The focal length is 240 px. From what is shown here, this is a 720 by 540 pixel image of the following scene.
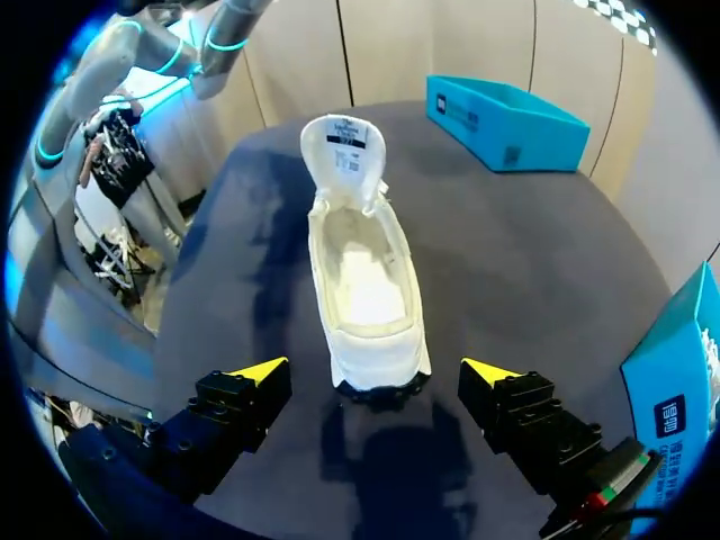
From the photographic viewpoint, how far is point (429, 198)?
0.352 meters

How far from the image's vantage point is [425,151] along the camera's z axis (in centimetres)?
44.9

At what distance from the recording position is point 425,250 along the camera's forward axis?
0.294 metres

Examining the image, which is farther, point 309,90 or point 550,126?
point 309,90

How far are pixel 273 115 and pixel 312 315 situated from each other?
1.865m

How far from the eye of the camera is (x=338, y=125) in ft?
0.526

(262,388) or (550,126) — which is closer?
(262,388)

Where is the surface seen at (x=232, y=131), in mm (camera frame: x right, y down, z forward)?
(-1144, -1163, 1369)

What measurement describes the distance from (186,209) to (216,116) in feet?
3.738

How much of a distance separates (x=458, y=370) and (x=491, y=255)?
15.5 cm

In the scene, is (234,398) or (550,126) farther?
(550,126)

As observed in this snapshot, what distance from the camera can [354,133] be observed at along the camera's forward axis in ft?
0.542

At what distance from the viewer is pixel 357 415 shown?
0.631 ft

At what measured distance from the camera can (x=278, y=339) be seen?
9.51 inches

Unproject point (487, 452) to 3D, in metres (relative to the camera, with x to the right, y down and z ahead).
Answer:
(0.104, 0.164, 0.157)

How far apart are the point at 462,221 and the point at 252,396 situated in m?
0.327

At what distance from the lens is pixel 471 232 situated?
306 millimetres

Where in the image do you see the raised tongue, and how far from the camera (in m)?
[343,147], 0.180 m
